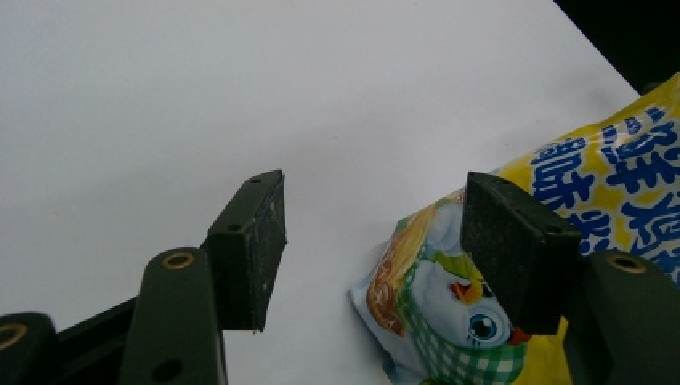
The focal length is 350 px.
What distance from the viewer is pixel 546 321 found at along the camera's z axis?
7.7 cm

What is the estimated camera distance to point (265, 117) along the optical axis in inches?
9.57

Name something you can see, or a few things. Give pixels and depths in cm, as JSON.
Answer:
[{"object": "pouch", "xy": [448, 320], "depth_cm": 14.4}]

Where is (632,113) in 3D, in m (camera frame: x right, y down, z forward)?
(0.114, -0.031, 0.135)

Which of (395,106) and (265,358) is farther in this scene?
(395,106)

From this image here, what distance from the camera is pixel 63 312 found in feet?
0.510

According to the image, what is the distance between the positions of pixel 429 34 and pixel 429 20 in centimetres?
2.6

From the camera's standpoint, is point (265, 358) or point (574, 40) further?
point (574, 40)

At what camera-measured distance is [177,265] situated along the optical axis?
6.9 cm

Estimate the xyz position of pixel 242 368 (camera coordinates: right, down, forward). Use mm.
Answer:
(-47, 86, 169)

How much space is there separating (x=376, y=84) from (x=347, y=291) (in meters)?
0.182

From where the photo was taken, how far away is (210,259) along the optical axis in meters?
0.073

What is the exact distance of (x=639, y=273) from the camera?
64mm

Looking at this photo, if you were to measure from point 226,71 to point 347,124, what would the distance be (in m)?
0.095

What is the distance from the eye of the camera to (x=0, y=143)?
17.6 centimetres

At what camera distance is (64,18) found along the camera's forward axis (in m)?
0.221

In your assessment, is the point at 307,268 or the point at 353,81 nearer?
the point at 307,268

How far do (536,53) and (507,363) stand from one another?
0.444 m
